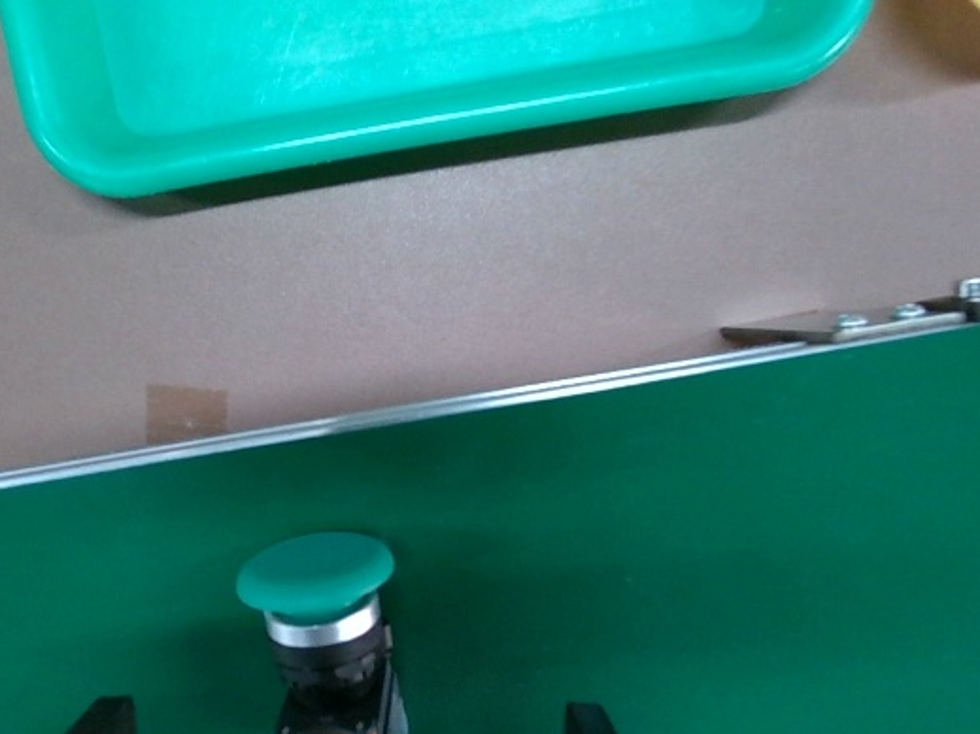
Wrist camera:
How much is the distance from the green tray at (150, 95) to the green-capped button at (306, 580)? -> 17.3 cm.
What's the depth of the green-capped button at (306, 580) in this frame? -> 17.7 cm.
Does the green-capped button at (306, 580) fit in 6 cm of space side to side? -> Yes.
